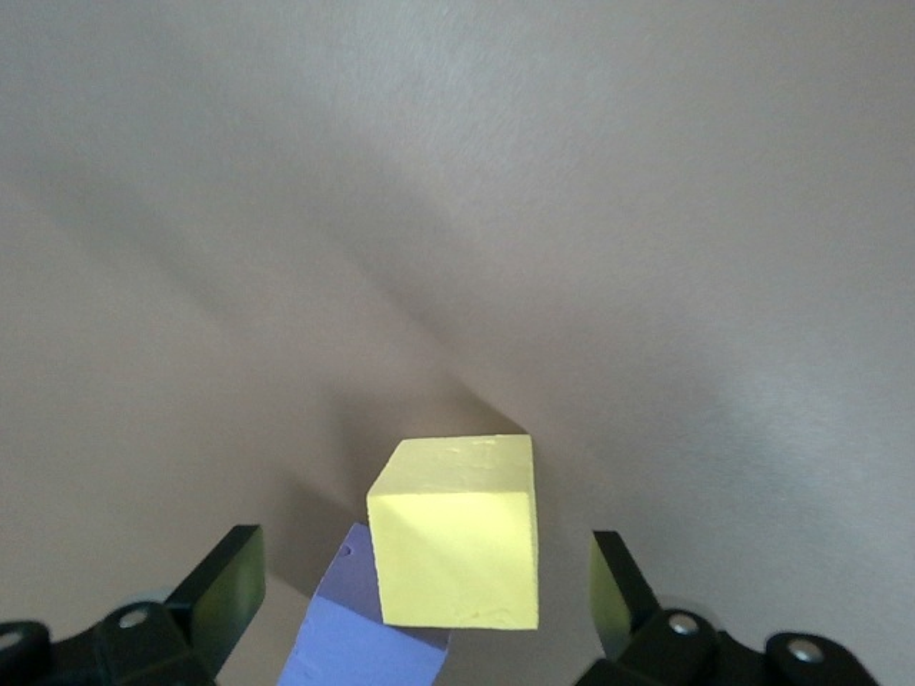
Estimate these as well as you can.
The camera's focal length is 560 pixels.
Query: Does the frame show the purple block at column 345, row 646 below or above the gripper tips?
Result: below
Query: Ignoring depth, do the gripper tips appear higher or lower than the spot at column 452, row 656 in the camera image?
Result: higher
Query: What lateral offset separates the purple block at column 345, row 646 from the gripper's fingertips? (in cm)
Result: left by 3.8cm
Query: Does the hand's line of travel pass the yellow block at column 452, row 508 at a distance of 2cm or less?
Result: yep
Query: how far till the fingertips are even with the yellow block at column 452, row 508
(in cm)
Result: 4.5cm
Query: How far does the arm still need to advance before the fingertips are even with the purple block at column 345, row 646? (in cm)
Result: 5.9cm
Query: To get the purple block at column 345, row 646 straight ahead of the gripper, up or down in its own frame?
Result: down
